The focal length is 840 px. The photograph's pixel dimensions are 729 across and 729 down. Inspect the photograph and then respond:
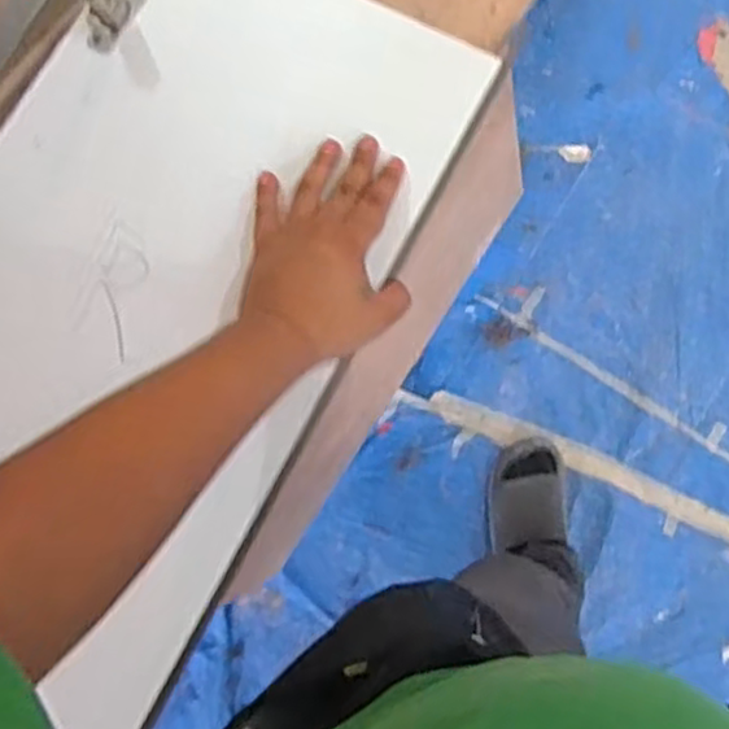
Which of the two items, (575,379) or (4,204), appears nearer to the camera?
(4,204)

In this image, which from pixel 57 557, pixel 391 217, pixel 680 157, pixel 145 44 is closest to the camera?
pixel 57 557

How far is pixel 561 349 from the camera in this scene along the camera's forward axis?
1327 millimetres

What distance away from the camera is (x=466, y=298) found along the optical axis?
4.421 feet

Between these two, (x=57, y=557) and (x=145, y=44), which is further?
(x=145, y=44)

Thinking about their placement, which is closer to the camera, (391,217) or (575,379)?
(391,217)

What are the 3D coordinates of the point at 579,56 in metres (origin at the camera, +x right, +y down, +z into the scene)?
(0.371, -0.535, 1.355)

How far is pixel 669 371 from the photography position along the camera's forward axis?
4.233ft

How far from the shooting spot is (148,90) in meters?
0.653

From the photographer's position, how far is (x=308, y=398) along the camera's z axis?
0.610 meters

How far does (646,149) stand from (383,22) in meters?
0.834

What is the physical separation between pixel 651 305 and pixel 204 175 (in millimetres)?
885

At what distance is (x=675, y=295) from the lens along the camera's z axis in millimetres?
1292

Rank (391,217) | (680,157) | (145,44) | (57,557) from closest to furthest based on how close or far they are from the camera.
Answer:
(57,557)
(391,217)
(145,44)
(680,157)

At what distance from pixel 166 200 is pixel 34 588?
32.3 centimetres

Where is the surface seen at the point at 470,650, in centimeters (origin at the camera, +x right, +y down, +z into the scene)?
(7.0, 17.2, 54.7)

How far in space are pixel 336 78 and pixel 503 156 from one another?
40.8 cm

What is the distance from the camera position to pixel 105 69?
0.660m

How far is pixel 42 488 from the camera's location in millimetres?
418

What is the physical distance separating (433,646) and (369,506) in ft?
2.690

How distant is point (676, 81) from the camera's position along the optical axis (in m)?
1.321

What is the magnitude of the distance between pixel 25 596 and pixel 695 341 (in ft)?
3.660

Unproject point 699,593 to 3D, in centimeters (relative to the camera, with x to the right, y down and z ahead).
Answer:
(50.7, 34.1, 125.5)
